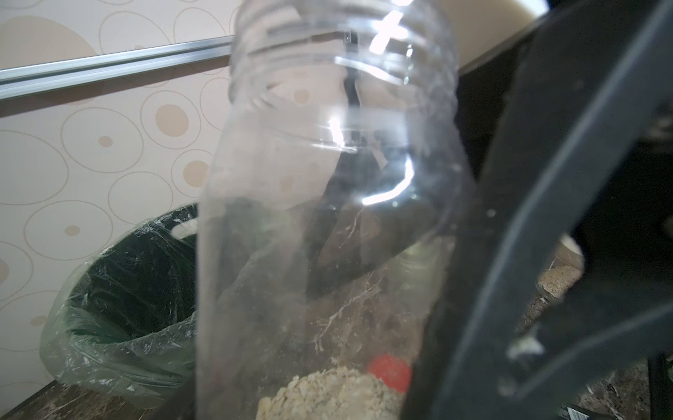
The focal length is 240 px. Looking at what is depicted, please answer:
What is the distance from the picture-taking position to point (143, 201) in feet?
1.579

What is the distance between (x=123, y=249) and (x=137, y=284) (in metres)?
0.046

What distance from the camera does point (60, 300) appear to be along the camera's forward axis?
0.218 metres

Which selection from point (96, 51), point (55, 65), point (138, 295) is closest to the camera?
point (138, 295)

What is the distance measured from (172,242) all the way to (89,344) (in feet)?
0.529

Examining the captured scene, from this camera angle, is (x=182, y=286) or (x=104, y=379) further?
(x=182, y=286)

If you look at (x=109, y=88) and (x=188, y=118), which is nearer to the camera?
(x=109, y=88)

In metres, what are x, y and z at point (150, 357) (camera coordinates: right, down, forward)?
(-0.138, 0.104, 0.177)

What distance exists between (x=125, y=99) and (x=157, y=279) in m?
0.317

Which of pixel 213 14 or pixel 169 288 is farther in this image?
pixel 213 14

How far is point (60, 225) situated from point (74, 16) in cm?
31.1

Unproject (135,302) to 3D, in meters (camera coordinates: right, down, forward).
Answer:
(-0.245, 0.107, 0.290)

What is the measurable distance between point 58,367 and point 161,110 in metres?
0.420

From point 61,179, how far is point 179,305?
0.288 meters

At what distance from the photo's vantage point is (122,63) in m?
0.381

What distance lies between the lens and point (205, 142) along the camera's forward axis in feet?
1.757

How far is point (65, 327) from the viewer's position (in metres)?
0.193

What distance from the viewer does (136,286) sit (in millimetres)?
295

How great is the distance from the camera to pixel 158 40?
427 millimetres

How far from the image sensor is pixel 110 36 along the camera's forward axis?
0.382 metres

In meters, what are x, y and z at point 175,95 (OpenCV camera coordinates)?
(-0.316, -0.214, 0.469)

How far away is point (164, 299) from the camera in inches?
13.06

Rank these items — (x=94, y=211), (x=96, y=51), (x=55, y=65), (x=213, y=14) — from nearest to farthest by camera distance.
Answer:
(x=55, y=65) < (x=96, y=51) < (x=94, y=211) < (x=213, y=14)
